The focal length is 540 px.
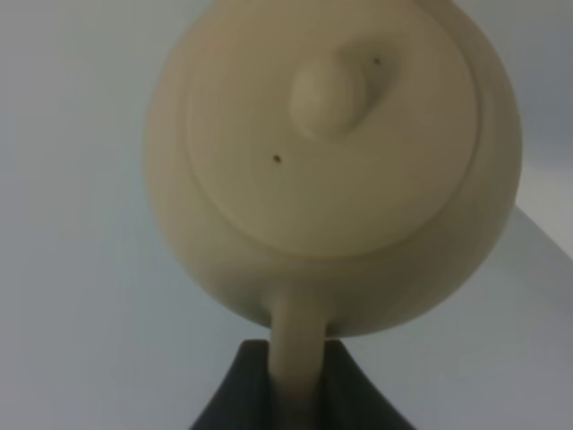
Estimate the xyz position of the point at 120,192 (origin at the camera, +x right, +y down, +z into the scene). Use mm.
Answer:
(-80, -10, 266)

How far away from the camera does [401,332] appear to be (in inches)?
12.03

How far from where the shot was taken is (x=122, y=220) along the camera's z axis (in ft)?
0.882

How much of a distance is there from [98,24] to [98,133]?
0.050 metres

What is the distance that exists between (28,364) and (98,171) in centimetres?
10.9

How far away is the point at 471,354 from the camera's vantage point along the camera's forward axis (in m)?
0.308

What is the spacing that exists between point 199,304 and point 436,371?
0.452ft

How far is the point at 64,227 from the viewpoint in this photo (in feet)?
0.881

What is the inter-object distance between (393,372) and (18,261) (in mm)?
207

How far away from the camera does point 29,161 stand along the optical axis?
0.261m

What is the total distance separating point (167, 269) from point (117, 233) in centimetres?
3.1

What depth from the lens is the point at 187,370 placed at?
0.290 m

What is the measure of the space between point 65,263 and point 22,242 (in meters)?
0.023

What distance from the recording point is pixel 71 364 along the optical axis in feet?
0.933

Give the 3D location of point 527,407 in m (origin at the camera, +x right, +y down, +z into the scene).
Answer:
(0.134, 0.108, 0.304)

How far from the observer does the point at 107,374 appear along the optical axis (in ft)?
0.941

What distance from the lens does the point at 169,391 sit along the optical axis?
11.47 inches

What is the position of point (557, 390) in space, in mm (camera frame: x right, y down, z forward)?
(152, 99, 306)
